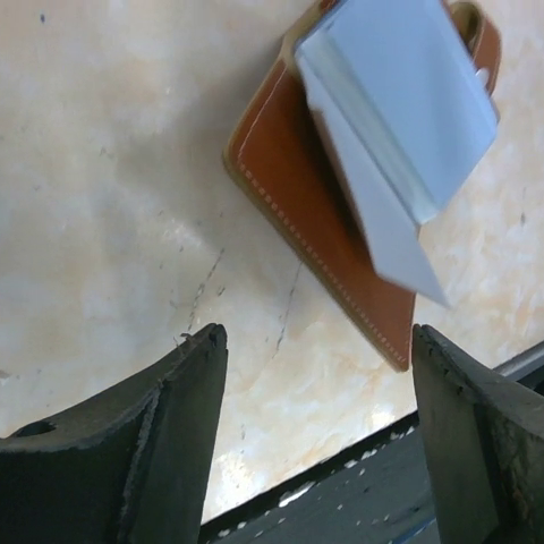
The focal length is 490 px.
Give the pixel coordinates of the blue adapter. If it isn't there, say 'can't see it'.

can't see it

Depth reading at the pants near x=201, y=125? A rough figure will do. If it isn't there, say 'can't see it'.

can't see it

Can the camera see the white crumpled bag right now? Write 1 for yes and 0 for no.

0

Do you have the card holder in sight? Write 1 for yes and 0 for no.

1

